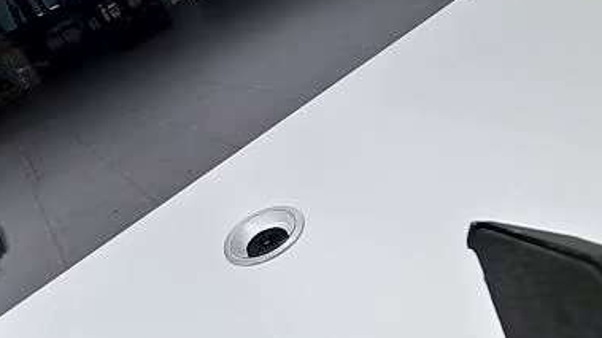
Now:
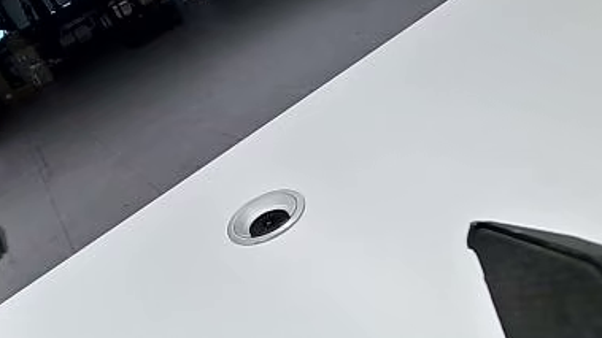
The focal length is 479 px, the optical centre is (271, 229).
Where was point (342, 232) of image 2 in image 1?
[343, 253]
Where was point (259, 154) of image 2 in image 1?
[255, 168]
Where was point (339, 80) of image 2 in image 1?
[334, 90]
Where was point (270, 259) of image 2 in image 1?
[270, 278]
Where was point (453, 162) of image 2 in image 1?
[455, 180]
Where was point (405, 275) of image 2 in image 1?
[411, 301]
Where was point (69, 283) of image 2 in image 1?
[60, 303]
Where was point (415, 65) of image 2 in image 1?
[411, 77]
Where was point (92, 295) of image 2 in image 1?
[85, 317]
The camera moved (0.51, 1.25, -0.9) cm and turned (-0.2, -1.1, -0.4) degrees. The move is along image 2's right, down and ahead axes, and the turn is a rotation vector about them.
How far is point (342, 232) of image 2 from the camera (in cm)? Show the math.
In image 1: (343, 253)
Lens distortion: small
With the camera's turn undone = (343, 253) rotated by (0.2, 1.1, 0.4) degrees = (352, 252)
Parallax in y = 252 - 232 = 20 px
Pixels from centre = 252 - 229 = 23 px
Depth = (focal length * move down - pixels from centre * move ahead) / parallax = (479 * 1.25 - 23 * (-0.9)) / 20 = (598.75 - (-20.7)) / 20 = 619.45 / 20 = 31.0 cm
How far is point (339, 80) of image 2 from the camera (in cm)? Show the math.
In image 1: (334, 90)
Lens distortion: small
With the camera's turn undone = (334, 90) rotated by (0.2, 1.1, 0.4) degrees = (344, 88)
Parallax in y = 88 - 80 = 8 px, too small to triangulate
Estimated depth: about 54.0 cm
